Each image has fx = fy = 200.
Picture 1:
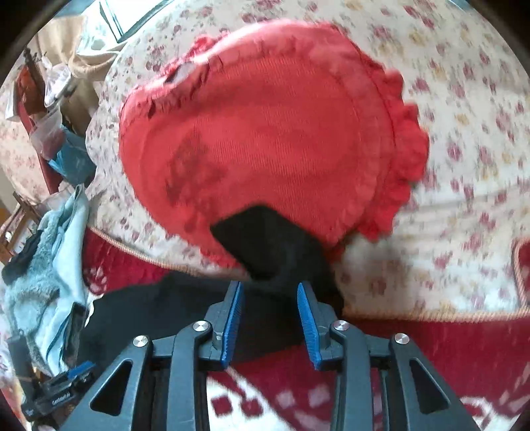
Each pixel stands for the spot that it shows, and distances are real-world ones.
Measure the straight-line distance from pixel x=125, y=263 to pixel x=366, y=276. Roughly 437 mm.
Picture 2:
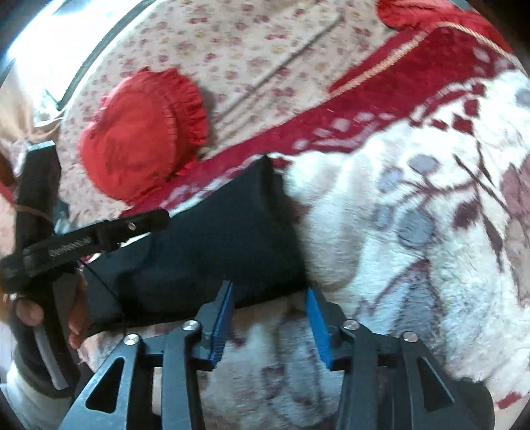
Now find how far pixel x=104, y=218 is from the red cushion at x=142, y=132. Roughly 477 mm.
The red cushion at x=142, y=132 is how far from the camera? Roughly 349 mm.
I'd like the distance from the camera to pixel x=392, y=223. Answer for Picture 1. Roughly 249 mm.
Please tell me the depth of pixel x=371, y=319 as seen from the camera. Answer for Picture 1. Roughly 187 mm.
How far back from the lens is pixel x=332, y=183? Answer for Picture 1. Roughly 174 mm.
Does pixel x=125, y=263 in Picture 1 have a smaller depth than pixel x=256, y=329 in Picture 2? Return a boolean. False
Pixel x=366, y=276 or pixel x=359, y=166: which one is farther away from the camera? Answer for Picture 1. Pixel x=366, y=276.
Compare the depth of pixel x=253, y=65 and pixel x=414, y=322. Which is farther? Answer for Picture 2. Pixel x=253, y=65.
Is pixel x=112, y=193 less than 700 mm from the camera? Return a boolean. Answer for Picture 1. True
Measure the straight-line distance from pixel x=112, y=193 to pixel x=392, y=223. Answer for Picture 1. Roughly 683 mm.
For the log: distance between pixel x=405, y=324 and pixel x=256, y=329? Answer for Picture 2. Roughly 101 mm.
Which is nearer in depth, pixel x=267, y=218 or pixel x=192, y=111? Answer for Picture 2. Pixel x=267, y=218.
